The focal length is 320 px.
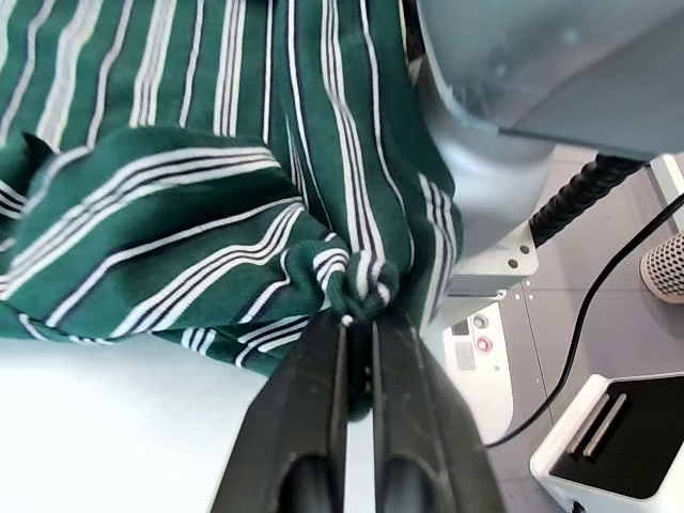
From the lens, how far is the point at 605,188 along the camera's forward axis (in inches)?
9.32

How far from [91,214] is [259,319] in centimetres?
7.4

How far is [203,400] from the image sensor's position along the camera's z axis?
15.9cm

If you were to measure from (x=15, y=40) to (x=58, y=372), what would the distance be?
0.18m

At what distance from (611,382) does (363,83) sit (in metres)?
1.00

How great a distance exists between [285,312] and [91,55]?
18.7 centimetres

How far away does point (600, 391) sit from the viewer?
2.674 ft

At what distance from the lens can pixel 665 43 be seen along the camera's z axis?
0.250ft

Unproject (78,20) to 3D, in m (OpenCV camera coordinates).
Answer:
(-0.148, -0.141, 0.172)

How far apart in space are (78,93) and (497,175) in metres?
0.22

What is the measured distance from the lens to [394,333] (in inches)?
2.96

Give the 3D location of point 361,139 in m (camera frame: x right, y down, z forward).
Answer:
(0.005, -0.056, 0.129)

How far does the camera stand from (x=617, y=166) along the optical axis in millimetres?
218

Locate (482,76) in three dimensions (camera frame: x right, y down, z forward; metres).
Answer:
(0.042, -0.064, 0.103)

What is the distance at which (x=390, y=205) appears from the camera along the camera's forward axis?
0.384 feet

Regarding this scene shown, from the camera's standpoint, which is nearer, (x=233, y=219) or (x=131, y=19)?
(x=233, y=219)

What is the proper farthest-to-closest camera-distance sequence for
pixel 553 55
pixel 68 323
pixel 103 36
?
pixel 103 36 → pixel 68 323 → pixel 553 55

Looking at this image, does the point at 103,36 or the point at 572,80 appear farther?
the point at 103,36

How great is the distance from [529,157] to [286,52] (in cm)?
14.1

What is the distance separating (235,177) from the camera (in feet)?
0.38

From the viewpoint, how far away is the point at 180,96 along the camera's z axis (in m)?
0.17

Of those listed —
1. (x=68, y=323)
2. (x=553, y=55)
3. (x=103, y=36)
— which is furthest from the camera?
(x=103, y=36)

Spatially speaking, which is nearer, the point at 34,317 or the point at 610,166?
the point at 34,317
